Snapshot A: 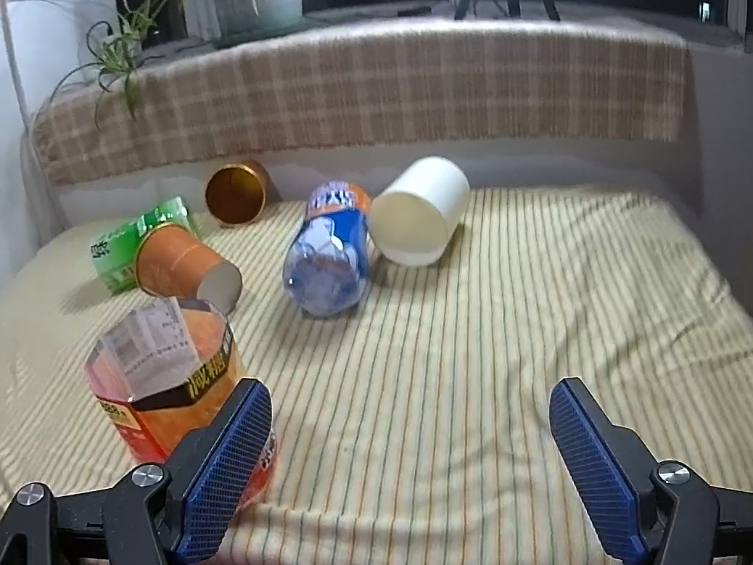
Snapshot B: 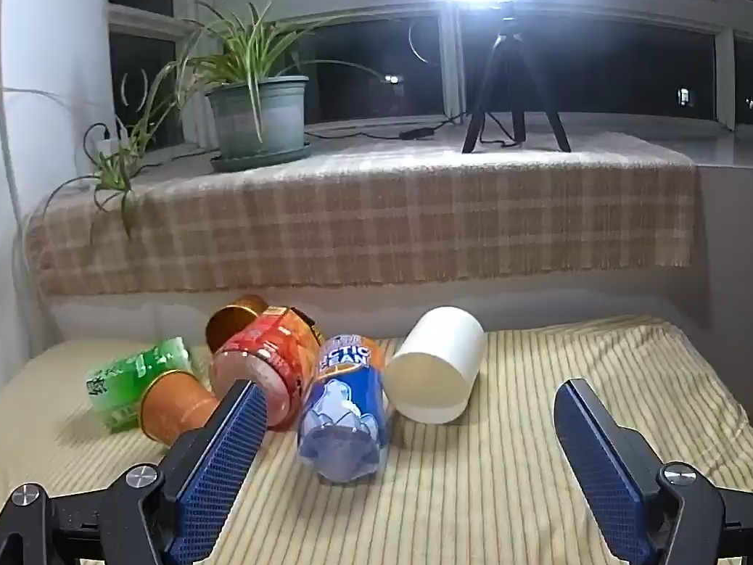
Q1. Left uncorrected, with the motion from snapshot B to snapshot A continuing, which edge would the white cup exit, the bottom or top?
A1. Top.

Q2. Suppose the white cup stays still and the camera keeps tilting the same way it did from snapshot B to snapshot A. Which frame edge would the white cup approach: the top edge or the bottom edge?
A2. The top edge.

